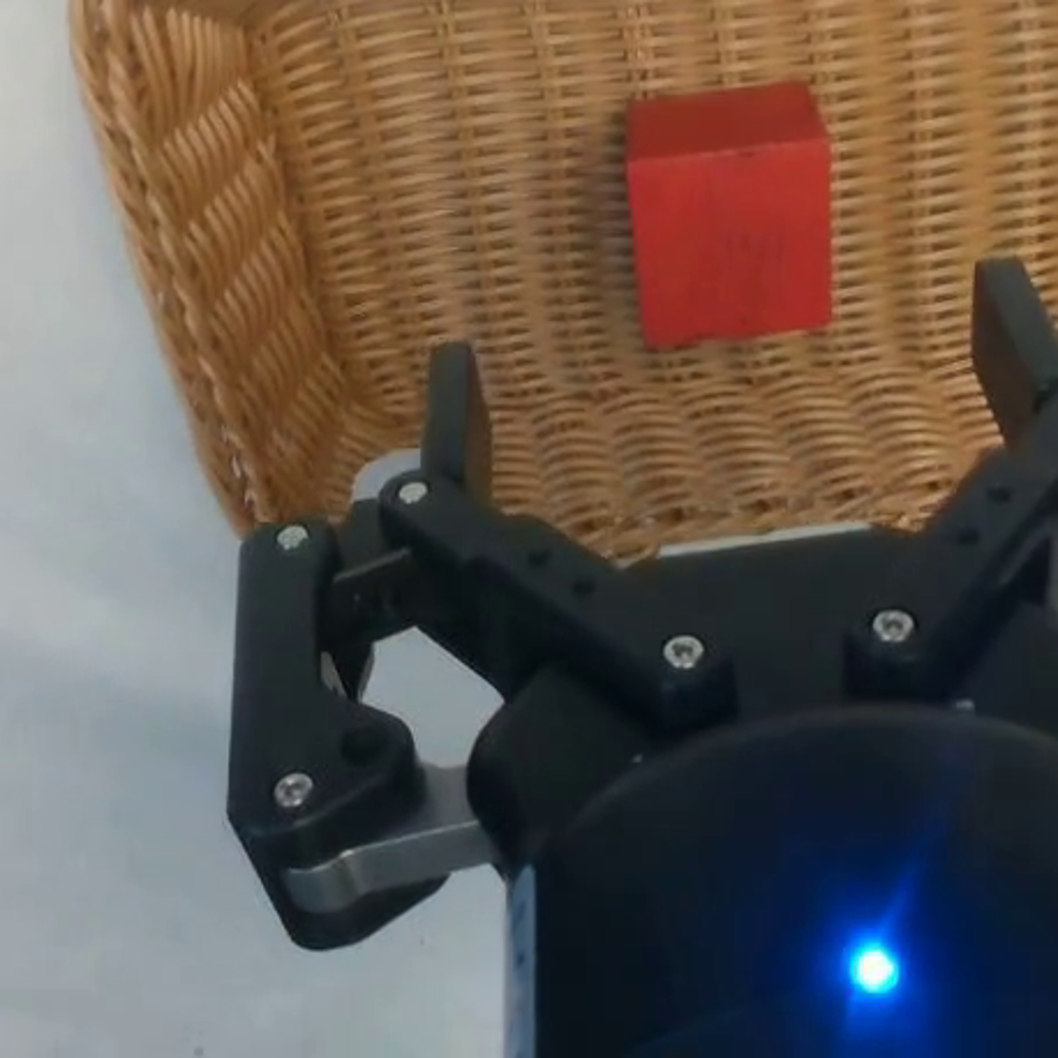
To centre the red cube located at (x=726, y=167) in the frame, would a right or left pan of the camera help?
right
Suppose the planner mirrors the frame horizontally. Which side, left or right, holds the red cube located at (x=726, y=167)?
left
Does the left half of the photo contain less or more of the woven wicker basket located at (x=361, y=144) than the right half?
more
